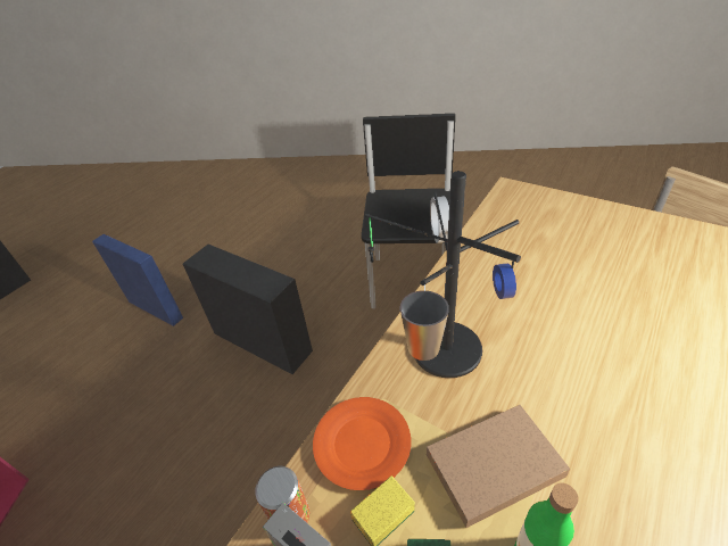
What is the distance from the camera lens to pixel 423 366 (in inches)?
38.37

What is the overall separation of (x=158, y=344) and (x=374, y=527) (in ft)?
6.253

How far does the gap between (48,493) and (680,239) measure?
235.2 centimetres

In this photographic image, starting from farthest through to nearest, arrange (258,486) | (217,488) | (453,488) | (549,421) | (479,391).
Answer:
(217,488), (479,391), (549,421), (453,488), (258,486)

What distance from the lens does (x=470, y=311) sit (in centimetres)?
109.6

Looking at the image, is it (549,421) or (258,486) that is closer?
(258,486)

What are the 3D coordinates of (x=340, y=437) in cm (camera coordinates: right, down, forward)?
(-4.5, 31.5, 87.8)

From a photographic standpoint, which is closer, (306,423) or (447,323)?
(447,323)

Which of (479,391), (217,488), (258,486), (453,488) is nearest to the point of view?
(258,486)

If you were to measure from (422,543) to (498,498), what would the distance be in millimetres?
143

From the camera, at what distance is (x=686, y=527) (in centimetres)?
72.4

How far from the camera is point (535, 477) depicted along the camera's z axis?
2.516 ft

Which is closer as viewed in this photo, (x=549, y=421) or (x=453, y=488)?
(x=453, y=488)

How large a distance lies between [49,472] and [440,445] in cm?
181.2

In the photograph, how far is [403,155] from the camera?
220.6 centimetres

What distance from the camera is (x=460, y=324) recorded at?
1.049 m

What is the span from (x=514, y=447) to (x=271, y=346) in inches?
55.32

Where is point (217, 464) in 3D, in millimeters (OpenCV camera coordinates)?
(-580, 760, 1818)

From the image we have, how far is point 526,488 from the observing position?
2.475 ft

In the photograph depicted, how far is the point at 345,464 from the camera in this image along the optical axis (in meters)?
0.838

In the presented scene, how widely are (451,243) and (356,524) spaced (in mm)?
496

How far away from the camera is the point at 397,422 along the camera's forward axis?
0.883 metres

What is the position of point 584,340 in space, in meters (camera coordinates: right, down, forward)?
(0.483, 0.149, 1.006)
